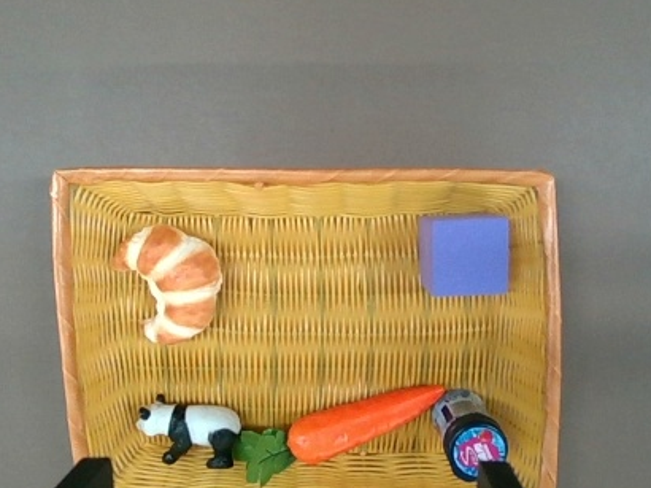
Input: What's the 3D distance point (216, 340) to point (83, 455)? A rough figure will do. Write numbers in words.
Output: fourteen centimetres
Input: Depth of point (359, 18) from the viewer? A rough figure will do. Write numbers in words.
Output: fifty-three centimetres
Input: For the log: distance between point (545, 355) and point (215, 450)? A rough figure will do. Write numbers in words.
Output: twenty-nine centimetres
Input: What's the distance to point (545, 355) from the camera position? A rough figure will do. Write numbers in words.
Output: forty-nine centimetres
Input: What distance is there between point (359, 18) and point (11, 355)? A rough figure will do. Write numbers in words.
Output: forty-three centimetres
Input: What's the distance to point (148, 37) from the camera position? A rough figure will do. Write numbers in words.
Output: fifty-four centimetres
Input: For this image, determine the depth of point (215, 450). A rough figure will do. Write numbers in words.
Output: fifty-three centimetres
